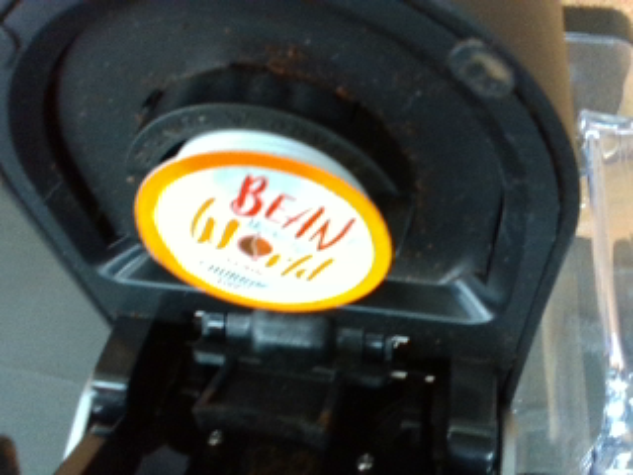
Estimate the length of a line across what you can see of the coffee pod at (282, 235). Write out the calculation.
Physical size ≈ 5.0 cm
Edge pixels: (141, 186), (385, 271)
Size in the image = sqrt((385 - 141)^2 + (271 - 186)^2) = 258 px
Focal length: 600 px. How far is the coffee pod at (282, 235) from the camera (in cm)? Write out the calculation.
Depth = focal length * physical size / size in the image = 600 * 5.0 / 258 = 11.6 cm
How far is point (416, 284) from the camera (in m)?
0.148
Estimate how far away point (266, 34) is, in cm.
10.0
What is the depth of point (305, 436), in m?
0.143
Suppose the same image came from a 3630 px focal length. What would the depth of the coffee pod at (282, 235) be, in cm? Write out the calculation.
Depth = focal length * physical size / size in the image = 3630 * 5.0 / 258 = 70.3 cm
